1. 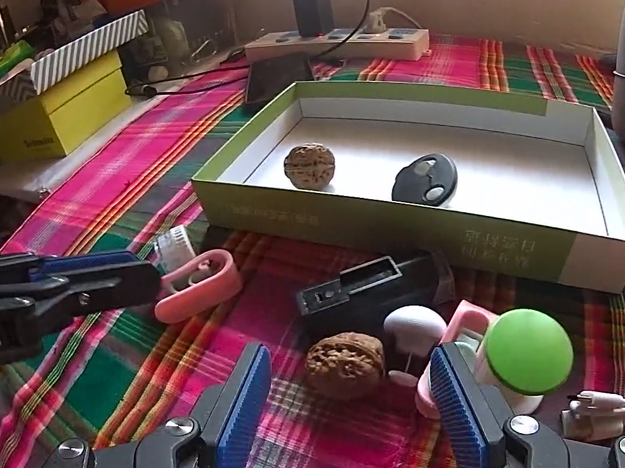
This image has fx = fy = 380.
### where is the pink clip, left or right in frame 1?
left

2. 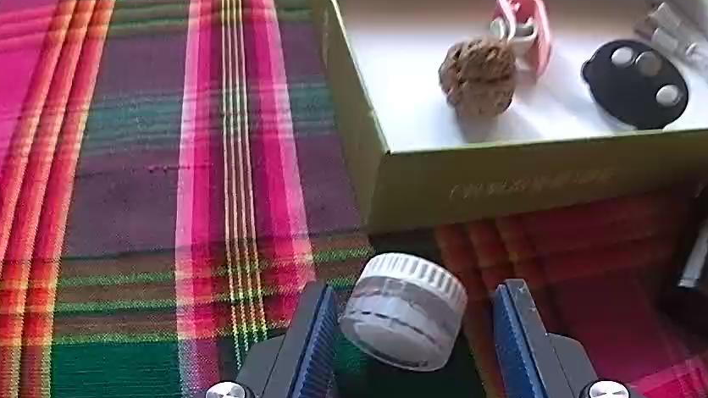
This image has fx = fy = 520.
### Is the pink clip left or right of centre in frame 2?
right

